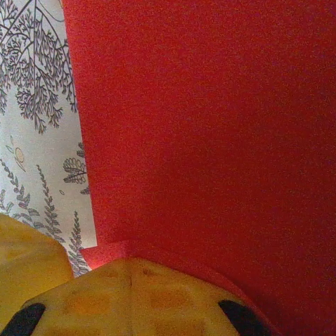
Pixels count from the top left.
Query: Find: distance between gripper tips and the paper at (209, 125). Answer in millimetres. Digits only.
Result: 58
